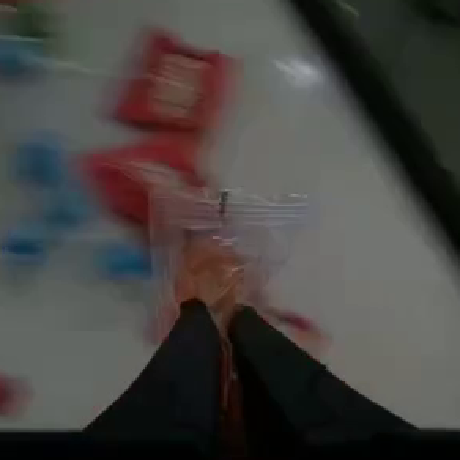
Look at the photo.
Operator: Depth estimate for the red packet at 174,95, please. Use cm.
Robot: 34.0 cm
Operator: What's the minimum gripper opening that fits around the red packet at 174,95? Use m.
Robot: 0.060 m
